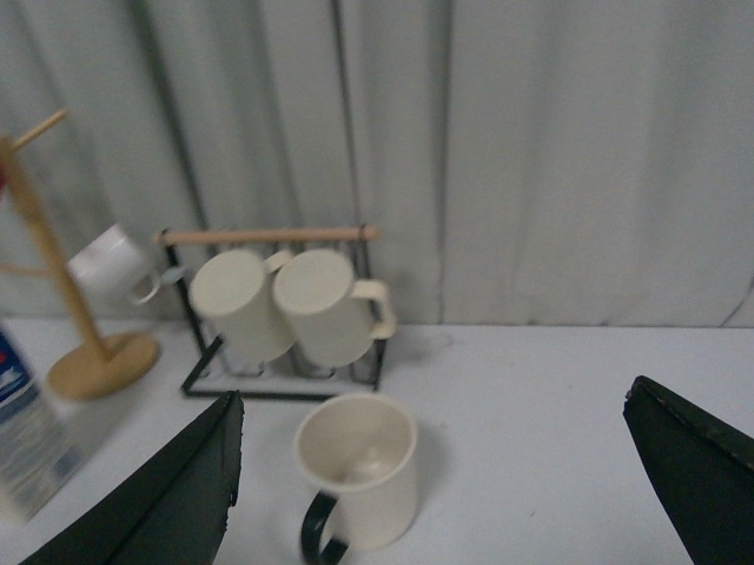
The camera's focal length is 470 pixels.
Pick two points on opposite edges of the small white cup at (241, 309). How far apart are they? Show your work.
Real size: about 10.5 cm
Opposite edges: (239, 249), (244, 354)
Apparent size = sqrt((244 - 239)^2 + (354 - 249)^2) = 105 px
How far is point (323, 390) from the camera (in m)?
0.524
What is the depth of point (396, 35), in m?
0.420
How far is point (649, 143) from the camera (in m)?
0.447
